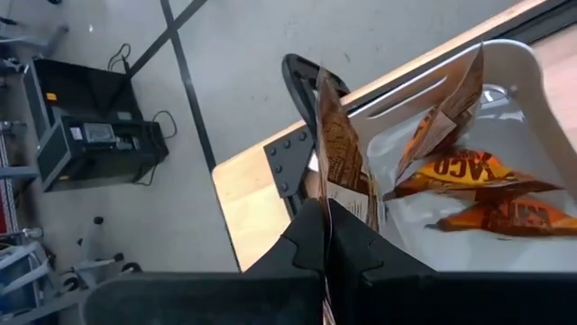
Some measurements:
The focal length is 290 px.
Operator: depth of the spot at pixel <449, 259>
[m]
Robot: approx. 0.247 m
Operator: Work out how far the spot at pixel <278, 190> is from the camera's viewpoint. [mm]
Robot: approx. 306 mm
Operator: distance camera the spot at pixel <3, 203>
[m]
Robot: approx. 2.888 m
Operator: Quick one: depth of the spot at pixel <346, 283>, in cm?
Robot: approx. 6.9 cm
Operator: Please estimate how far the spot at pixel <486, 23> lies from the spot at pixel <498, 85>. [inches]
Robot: approx. 1.8 in
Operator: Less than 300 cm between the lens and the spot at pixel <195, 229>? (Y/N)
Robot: Y
